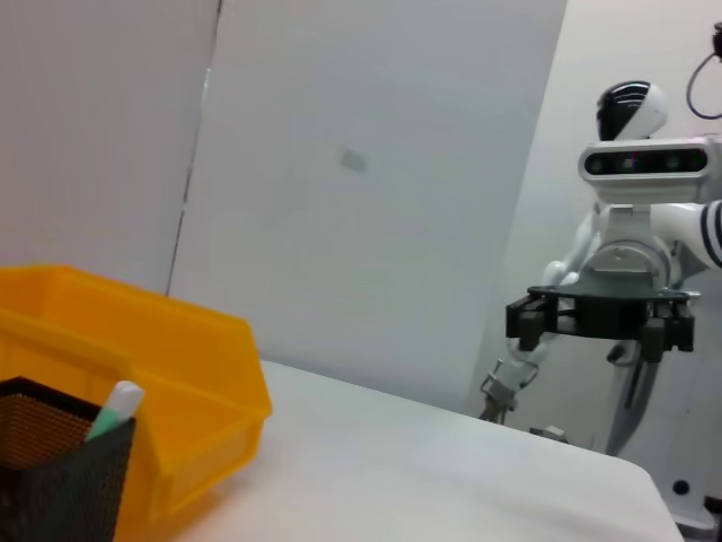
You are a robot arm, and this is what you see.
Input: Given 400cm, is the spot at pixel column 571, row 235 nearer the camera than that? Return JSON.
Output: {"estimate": true}
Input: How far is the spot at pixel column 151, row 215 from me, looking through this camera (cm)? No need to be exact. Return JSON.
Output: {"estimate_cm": 80}
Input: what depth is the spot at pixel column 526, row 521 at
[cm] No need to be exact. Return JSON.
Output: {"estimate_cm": 56}
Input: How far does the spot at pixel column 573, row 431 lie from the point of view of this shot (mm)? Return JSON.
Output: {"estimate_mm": 2443}
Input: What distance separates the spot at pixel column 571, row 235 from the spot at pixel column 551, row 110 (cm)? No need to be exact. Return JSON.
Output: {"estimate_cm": 45}
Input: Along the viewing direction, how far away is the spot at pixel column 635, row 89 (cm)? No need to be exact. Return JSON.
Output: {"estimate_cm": 196}
